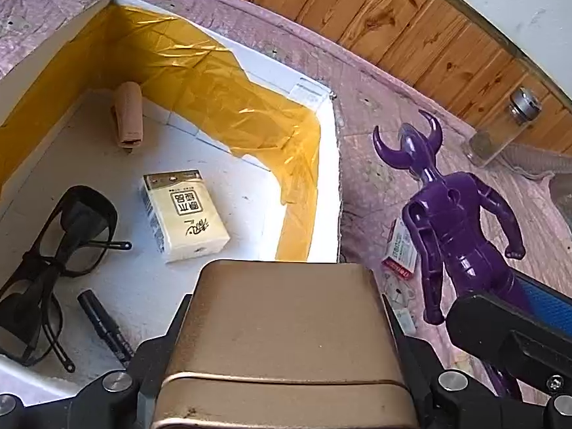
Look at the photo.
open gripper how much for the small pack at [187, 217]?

56 mm.

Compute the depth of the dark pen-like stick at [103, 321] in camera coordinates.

245 mm.

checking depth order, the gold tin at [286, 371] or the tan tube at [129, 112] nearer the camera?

The gold tin.

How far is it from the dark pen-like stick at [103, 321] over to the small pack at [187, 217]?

110 mm.

